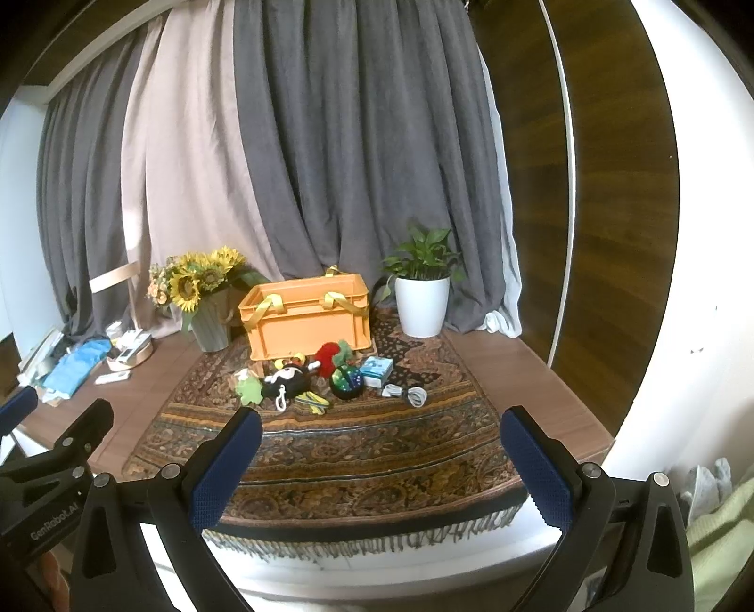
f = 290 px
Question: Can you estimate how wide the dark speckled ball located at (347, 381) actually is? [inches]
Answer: About 2.4 in.

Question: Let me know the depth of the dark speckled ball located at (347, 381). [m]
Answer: About 0.495 m.

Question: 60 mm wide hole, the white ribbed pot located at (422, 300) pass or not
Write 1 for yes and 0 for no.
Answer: 0

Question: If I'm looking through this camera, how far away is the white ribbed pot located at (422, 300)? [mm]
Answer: About 683 mm.

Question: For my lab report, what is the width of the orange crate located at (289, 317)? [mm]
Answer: About 281 mm.

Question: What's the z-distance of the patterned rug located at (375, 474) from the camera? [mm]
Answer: About 359 mm.

